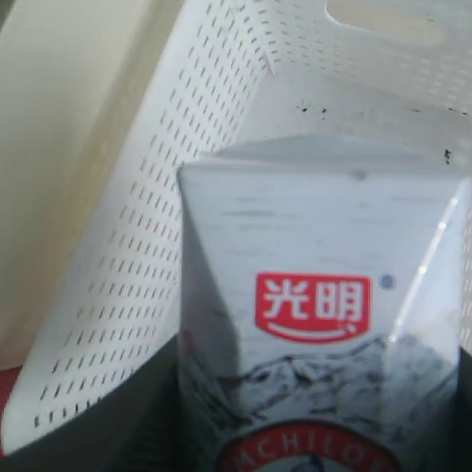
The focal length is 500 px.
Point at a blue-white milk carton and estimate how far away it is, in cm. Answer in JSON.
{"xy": [321, 332], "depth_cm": 7.5}
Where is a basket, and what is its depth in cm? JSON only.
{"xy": [289, 110], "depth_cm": 27.4}
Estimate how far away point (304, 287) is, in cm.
7.6
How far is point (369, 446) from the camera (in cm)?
7.0
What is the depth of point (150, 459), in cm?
7.9
